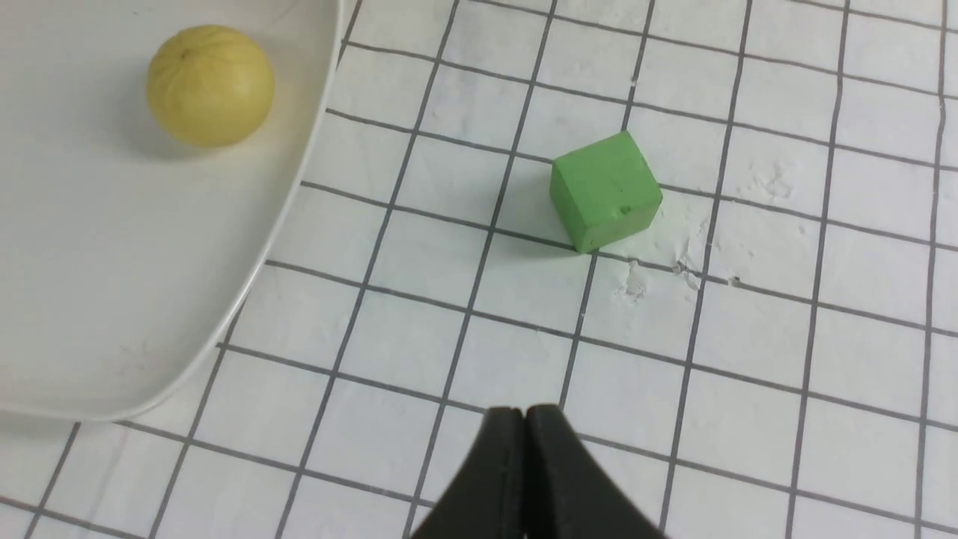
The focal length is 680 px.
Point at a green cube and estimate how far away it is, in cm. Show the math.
Pixel: (604, 192)
Edges: (557, 213), (651, 171)
Apparent size = √((651 - 557)² + (213 - 171)²) = 103 px
True size ≈ 4.6 cm
Distance from the camera = focal length · true size / apparent size = 680 · 4.6 / 103 = 30.4 cm
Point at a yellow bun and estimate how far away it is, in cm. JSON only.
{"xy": [210, 84], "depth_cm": 28.8}
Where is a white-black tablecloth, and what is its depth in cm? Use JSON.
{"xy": [786, 373], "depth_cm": 29.1}
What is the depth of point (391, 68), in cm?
34.7
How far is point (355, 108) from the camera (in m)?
0.340
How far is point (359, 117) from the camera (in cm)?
33.8
